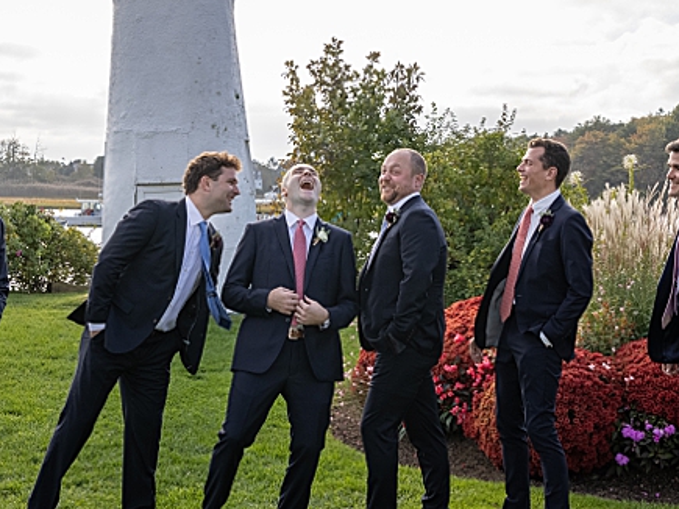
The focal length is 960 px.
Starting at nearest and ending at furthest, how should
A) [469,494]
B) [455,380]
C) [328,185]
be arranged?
[469,494]
[455,380]
[328,185]

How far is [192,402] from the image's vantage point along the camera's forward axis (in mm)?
9066

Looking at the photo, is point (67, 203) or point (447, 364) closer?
point (447, 364)

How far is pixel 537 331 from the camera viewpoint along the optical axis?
5.32 metres

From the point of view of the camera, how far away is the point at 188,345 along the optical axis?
5371 millimetres

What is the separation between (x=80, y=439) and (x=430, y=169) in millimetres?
8811

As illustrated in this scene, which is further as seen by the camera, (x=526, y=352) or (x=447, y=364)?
(x=447, y=364)

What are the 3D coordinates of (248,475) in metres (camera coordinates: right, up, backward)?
(-0.64, -1.56, -6.63)

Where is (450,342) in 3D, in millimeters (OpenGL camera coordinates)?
(906, -731, -7904)

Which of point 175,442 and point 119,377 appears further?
point 175,442

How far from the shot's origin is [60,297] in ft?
54.9

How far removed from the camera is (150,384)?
5.26m

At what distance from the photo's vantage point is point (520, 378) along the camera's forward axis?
5419 millimetres

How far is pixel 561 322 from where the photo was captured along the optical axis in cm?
519

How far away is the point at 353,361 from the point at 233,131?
463 centimetres

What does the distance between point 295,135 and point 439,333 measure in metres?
12.7

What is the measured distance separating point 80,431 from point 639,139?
118 feet

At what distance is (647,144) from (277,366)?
3580 cm

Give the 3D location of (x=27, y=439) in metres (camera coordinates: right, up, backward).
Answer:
(-2.50, -1.48, -7.44)

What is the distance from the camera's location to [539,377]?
5.31 meters

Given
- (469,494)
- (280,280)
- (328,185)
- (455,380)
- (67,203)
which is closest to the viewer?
(280,280)

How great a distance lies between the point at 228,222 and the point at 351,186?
3215 mm

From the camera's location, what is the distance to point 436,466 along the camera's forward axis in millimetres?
5544
